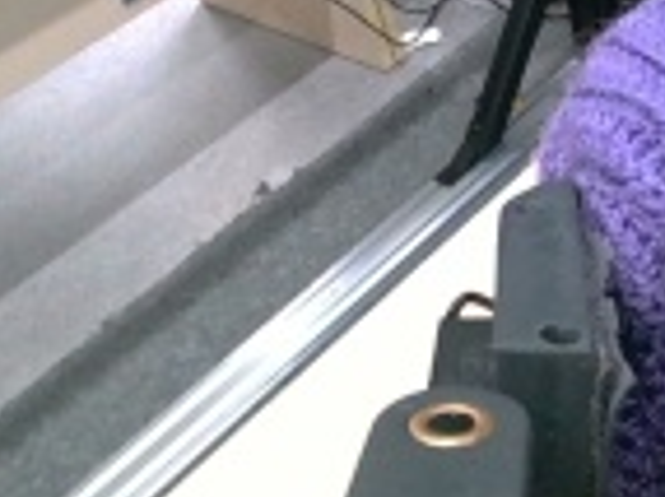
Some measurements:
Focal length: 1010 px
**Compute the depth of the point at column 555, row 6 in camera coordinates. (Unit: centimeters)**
approximately 170.0 cm

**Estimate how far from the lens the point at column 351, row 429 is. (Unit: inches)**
approximately 17.7 in

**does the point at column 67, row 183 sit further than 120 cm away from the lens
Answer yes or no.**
yes

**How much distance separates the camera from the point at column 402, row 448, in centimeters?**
approximately 7.0 cm

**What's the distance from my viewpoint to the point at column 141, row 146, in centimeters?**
approximately 174.1 cm

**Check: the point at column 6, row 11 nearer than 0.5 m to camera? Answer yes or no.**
no

